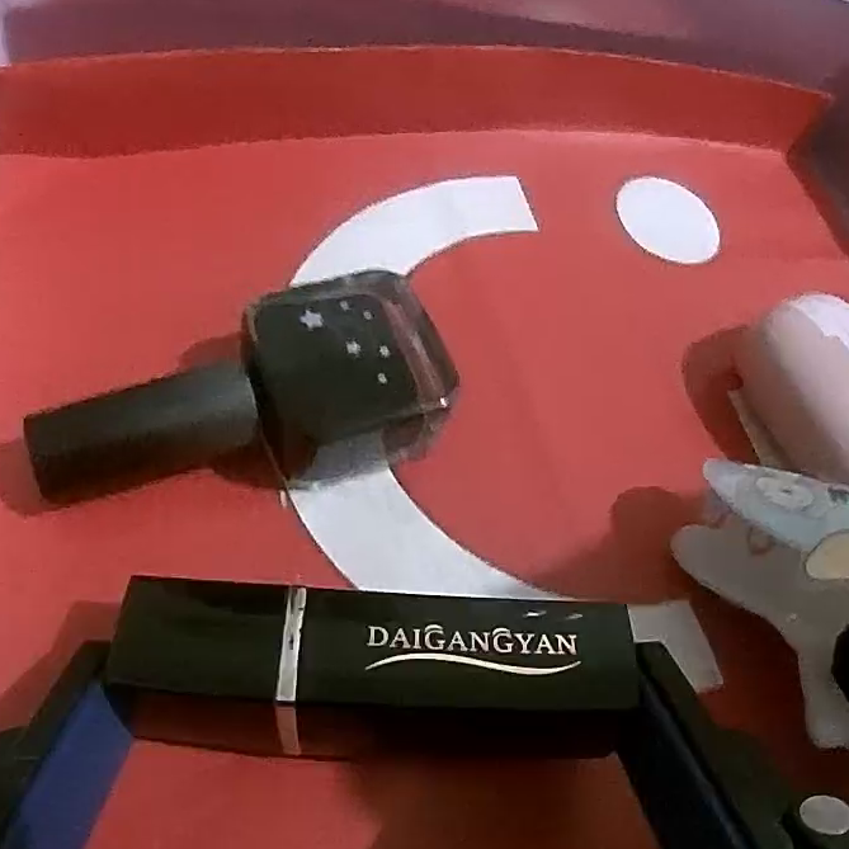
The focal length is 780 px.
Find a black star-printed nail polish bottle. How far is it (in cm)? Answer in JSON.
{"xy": [343, 381], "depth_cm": 13.7}
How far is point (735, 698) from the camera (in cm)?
13.6
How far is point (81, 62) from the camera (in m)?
0.16
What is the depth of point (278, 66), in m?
0.17
